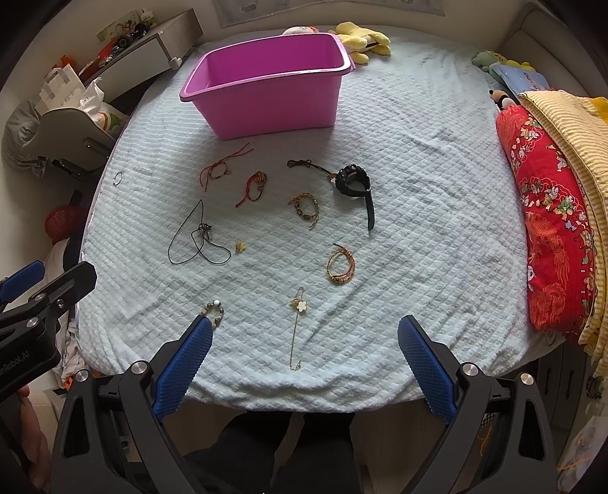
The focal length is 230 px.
> In this photo, does pixel (224, 288) lie less than 20 centimetres from the point the shot was taken from?
no
> In this photo, does pixel (247, 263) lie less than 30 centimetres from the point the shot was taken from?
no
> In this photo, does pixel (491, 356) lie less than 10 centimetres from the point the shot was taken from?
no
> In this photo, does pixel (123, 242) lie less than 20 centimetres from the point the shot was taken from?
no
> In this photo, does pixel (368, 281) lie less than 30 centimetres from the point the shot was taken from?
no
> In this photo, does pixel (406, 160) lie less than 82 centimetres from the point the shot was taken from?
yes
> At what distance from the camera does pixel (471, 258) appear? Reply in plain English.
I'd say 40.5 centimetres.
> How far apart, point to point, are pixel (406, 160) and pixel (123, 242)? Reply in plain English.
~74.2 centimetres
